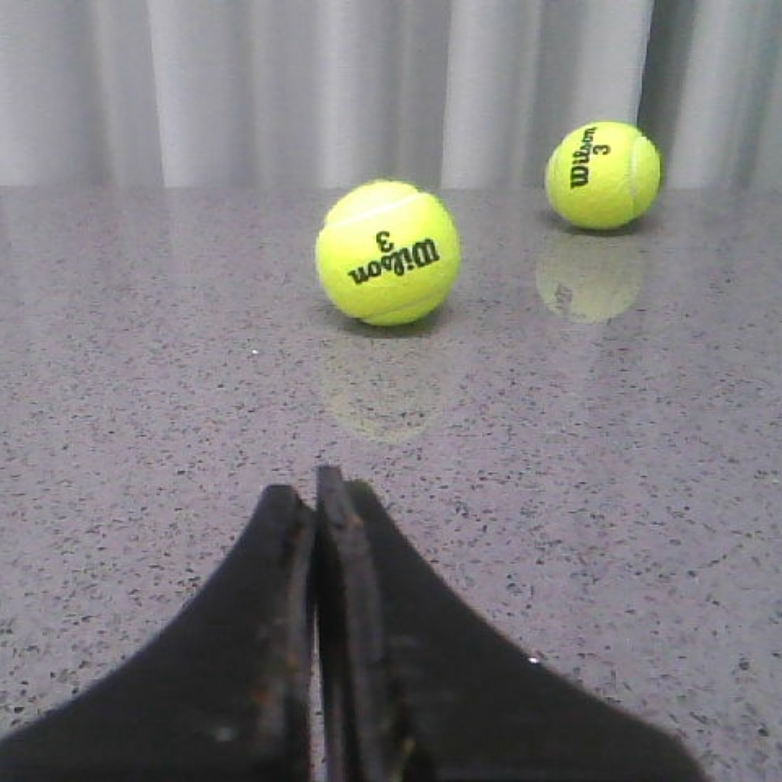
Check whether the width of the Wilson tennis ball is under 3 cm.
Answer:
No.
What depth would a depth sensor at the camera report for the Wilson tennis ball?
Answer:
Around 35.2 cm.
